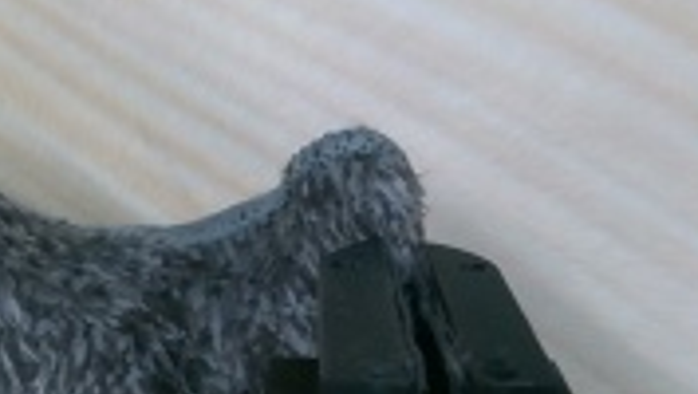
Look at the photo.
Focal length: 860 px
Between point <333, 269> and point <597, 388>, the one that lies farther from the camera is point <597, 388>.
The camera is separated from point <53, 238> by 138 mm.
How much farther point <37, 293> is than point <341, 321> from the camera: 42 mm.
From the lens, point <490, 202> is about 148 mm away.
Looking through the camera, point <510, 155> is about 151 mm away.
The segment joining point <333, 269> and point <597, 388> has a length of 54 mm.
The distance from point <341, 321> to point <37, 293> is 64 mm.
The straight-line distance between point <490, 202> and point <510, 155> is 10 mm.
